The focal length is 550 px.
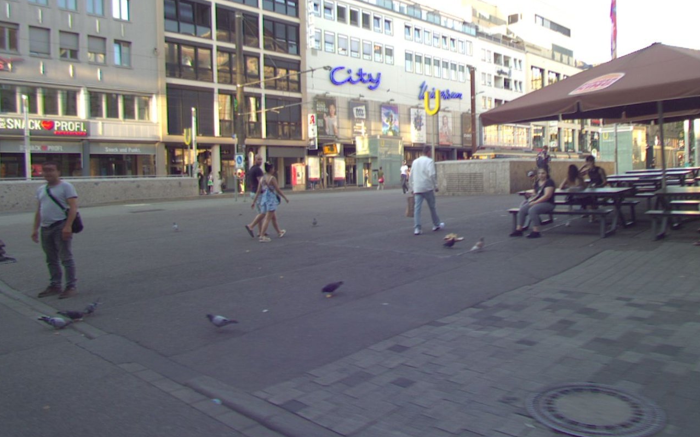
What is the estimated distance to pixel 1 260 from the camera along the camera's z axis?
9780 mm

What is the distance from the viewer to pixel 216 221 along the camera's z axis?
1614 centimetres

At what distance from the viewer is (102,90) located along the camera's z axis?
126 feet

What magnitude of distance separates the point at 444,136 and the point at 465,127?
13.7 ft

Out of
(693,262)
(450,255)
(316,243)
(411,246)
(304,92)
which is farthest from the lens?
(304,92)

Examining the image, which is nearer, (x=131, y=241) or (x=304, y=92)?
(x=131, y=241)

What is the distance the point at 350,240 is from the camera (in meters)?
11.0

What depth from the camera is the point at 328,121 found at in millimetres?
51949

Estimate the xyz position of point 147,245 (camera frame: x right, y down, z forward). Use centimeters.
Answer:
(-408, 51, 1164)

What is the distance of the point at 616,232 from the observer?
985 cm

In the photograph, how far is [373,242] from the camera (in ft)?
33.9

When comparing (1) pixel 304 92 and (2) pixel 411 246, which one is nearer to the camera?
(2) pixel 411 246

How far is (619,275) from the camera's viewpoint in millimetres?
6652

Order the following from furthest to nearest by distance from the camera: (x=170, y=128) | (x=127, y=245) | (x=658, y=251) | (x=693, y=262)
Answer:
(x=170, y=128)
(x=127, y=245)
(x=658, y=251)
(x=693, y=262)

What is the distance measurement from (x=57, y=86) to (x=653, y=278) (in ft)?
127

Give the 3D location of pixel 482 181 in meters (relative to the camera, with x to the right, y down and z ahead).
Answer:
(5.42, -1.46, 21.83)

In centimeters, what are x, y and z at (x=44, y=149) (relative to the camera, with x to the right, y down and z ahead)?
(-1936, -437, 3659)

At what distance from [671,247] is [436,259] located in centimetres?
359

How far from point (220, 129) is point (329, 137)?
36.8ft

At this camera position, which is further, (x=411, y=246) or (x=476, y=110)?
(x=476, y=110)

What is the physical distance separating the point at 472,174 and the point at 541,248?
1364 centimetres

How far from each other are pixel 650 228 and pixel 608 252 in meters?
2.39

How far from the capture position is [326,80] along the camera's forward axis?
51907 mm
